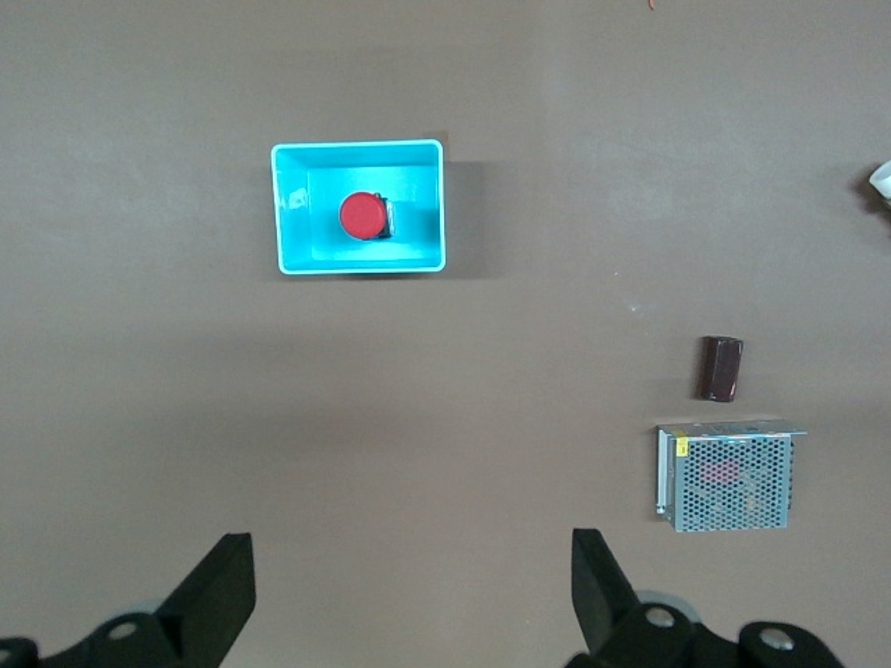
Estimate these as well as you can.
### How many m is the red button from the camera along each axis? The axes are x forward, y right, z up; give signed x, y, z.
[0.446, -0.071, 0.108]

